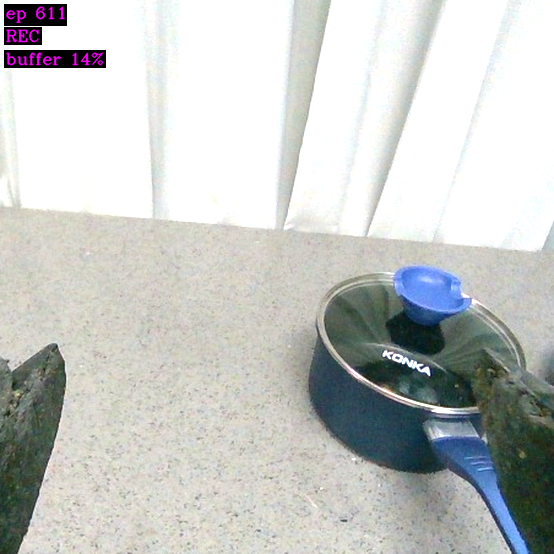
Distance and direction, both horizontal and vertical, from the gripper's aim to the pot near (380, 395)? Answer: right by 108 mm, then down by 189 mm
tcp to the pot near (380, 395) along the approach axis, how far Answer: 186 mm
